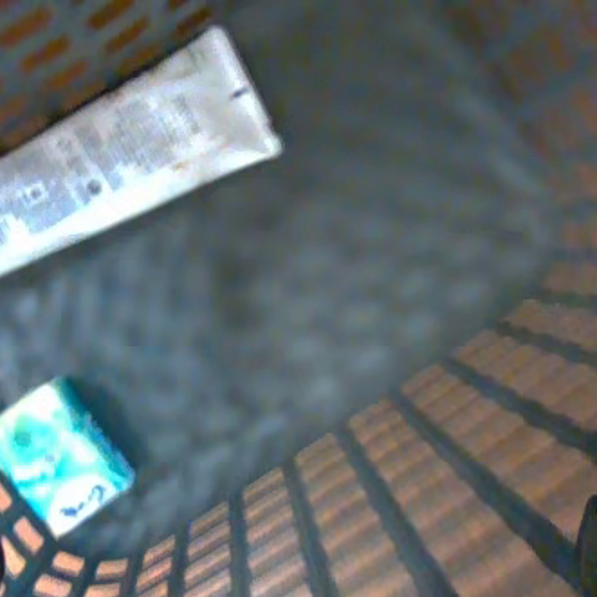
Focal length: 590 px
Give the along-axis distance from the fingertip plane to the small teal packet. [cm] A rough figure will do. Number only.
19
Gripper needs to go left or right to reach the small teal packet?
left
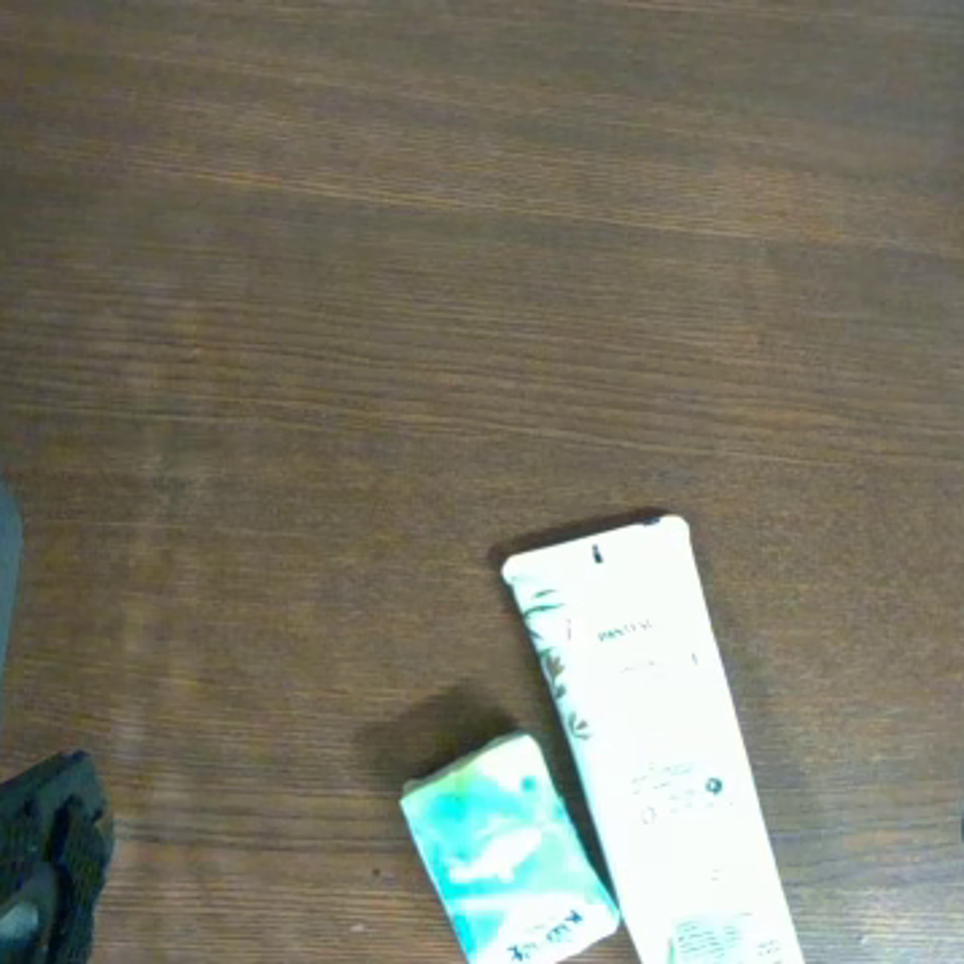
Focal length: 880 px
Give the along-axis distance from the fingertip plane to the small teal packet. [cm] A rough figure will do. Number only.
14
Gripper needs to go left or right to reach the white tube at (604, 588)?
right
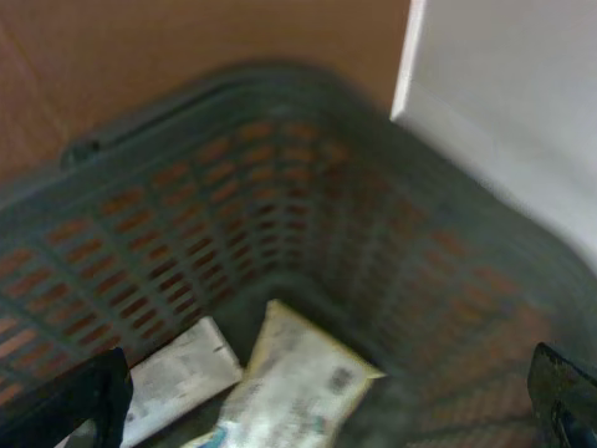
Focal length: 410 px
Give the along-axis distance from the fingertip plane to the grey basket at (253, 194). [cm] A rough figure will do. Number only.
27
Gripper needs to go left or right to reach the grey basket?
left
